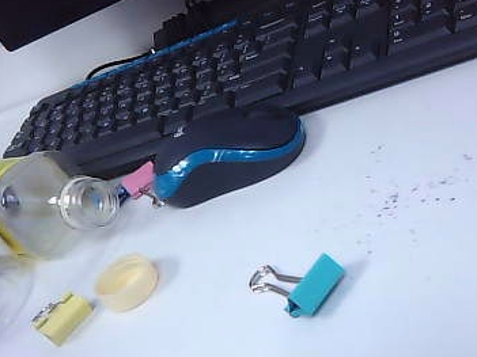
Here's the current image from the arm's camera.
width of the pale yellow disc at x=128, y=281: 0.03 m
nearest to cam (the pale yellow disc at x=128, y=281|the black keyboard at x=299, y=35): The pale yellow disc
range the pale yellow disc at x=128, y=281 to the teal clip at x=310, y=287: 0.11 m
